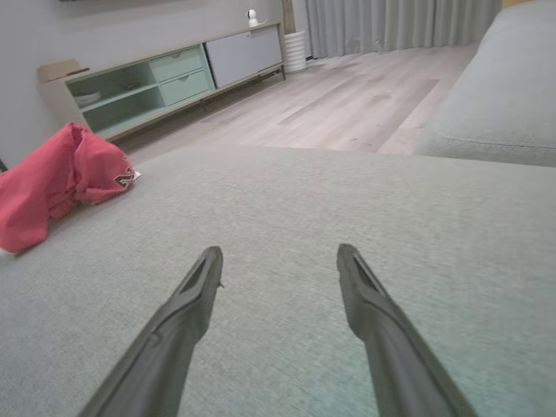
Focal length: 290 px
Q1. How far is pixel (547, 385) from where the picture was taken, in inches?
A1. 4.3 inches

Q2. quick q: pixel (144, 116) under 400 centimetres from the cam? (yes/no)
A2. yes

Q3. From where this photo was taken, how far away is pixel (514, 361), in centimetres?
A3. 11.9 centimetres

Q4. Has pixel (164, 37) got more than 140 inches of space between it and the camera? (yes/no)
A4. no

